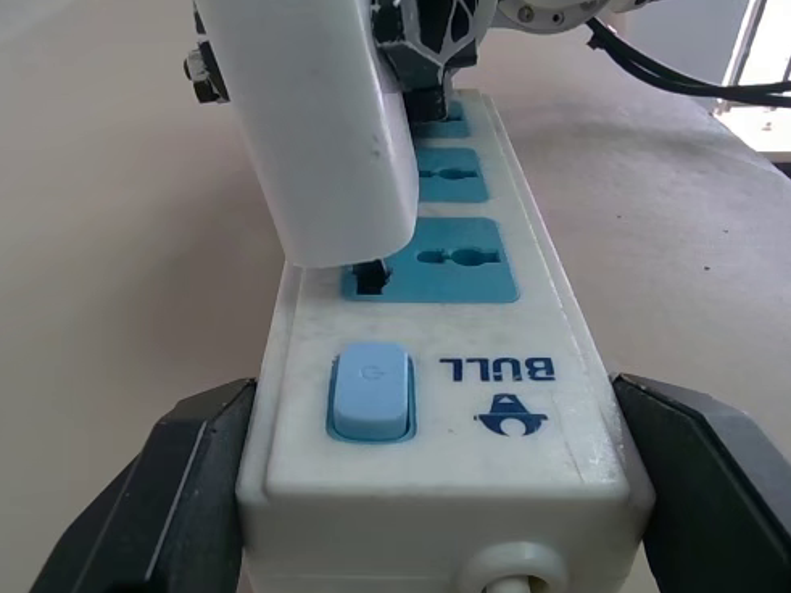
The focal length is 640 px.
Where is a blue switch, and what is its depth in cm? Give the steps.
Pixel: (371, 392)
Opposite edges: (329, 392), (413, 392)
Size in pixels = 413 - 329 = 84 px
Physical size: about 1.2 cm
Depth = focal length * physical size / size in pixels = 640 * 1.2 / 84 = 9.1 cm
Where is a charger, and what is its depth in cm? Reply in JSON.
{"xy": [316, 120], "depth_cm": 9.2}
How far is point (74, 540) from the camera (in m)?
0.064
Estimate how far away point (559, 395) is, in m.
0.097
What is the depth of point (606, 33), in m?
0.261
